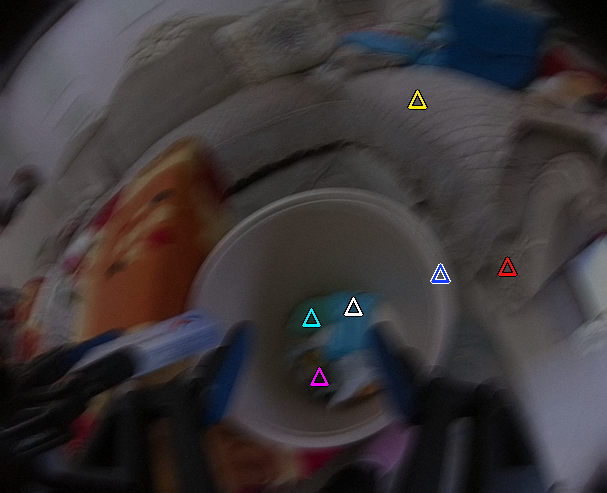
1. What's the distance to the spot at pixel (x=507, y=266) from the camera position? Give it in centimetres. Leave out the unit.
38
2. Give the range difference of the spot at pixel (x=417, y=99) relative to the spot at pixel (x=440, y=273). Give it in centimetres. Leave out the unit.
26
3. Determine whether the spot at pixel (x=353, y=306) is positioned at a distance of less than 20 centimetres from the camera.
Nope.
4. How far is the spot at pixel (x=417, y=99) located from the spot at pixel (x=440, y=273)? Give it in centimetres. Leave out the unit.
54
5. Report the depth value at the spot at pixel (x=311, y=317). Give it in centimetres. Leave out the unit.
42
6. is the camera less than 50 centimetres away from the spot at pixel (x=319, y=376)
Yep.
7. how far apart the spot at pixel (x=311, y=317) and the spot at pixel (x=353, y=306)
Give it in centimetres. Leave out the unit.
8
